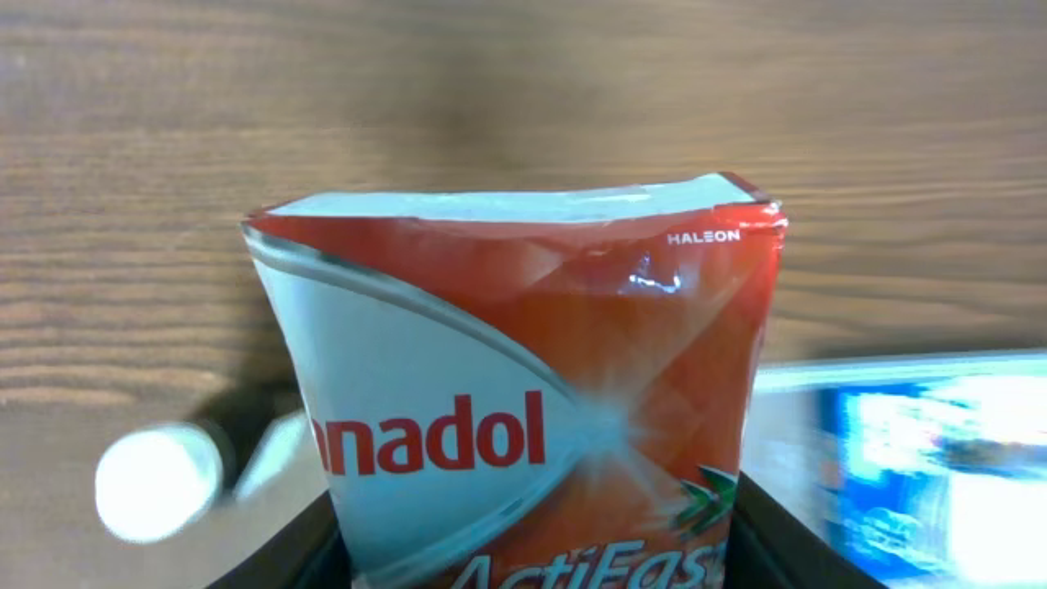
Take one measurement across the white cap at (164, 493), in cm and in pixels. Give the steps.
Physical span ≈ 3.4 cm
Opposite edges: (133, 432), (181, 527)
Span in pixels = √((181 − 133)² + (527 − 432)²) = 106 px
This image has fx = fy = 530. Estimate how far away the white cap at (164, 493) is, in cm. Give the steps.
Depth = focal length × physical span ÷ span in pixels = 530 × 3.4 ÷ 106 = 17.0 cm
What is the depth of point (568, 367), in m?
0.064
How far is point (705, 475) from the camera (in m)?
0.070
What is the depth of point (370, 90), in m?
0.296
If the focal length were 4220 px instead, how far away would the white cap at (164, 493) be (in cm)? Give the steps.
Depth = focal length × physical span ÷ span in pixels = 4220 × 3.4 ÷ 106 = 135.4 cm
